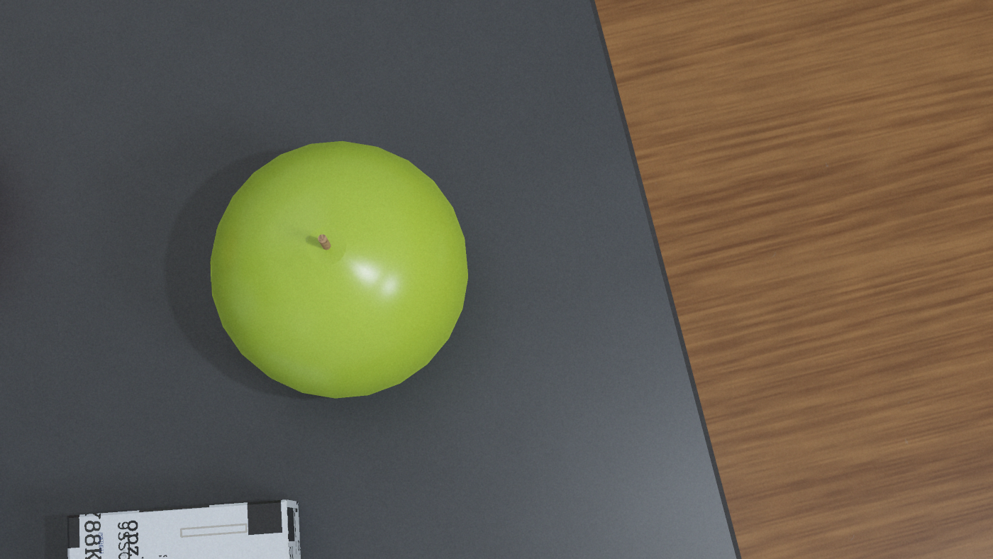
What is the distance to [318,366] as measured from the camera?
0.423 meters

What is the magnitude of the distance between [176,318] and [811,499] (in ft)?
2.997

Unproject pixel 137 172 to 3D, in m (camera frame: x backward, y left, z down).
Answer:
(-0.495, 0.125, -0.037)

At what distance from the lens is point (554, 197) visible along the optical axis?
49.3 cm

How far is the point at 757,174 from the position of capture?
134.2cm

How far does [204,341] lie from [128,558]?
0.259ft

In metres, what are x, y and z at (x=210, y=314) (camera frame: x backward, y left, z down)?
(-0.486, 0.098, 0.012)

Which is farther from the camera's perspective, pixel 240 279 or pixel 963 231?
pixel 963 231

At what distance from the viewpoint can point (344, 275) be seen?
41.3 centimetres

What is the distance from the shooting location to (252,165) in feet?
1.625

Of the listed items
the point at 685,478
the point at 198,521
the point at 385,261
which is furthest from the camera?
the point at 685,478

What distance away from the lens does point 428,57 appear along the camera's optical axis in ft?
1.648

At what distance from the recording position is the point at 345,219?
1.365 feet

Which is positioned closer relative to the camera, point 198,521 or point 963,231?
point 198,521

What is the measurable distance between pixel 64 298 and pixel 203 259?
4.9cm

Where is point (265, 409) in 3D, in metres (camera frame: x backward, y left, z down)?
(-0.480, 0.078, 0.044)

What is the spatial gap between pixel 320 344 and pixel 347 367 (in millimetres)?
12

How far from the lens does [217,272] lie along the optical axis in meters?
0.432

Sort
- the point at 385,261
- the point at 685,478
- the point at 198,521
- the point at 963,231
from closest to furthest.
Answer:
the point at 385,261, the point at 198,521, the point at 685,478, the point at 963,231

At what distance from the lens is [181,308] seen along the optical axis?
486mm

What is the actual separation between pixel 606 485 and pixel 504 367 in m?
0.052

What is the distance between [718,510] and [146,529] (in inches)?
7.33
